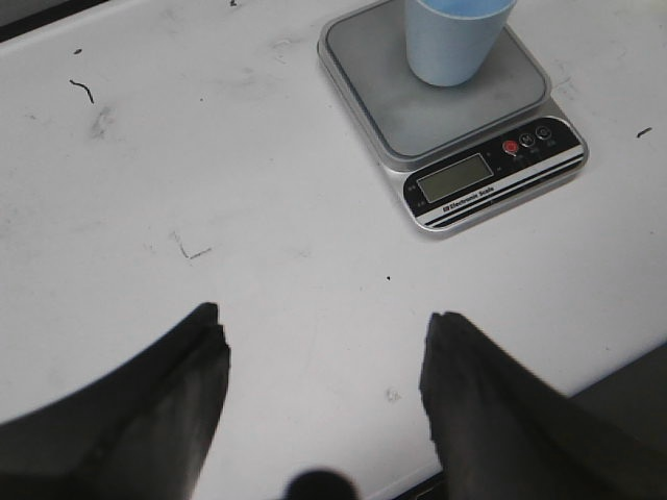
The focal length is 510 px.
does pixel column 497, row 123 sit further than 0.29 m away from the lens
Yes
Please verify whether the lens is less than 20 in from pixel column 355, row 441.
Yes
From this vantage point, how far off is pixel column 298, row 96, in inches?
Looks like 17.3 in.
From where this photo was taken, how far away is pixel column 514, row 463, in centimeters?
Looks like 7.9 cm.
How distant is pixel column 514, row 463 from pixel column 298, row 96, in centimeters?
About 39.4 cm.
